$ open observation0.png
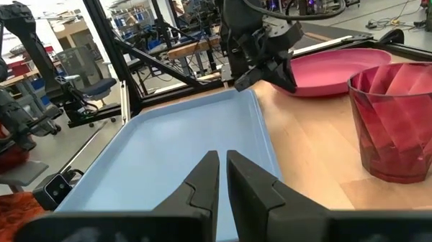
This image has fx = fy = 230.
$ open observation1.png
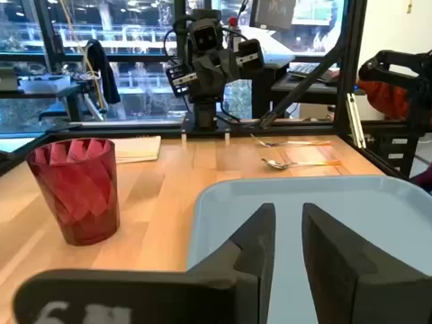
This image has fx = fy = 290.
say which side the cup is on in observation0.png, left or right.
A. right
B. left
A
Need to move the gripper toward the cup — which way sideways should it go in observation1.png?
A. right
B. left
B
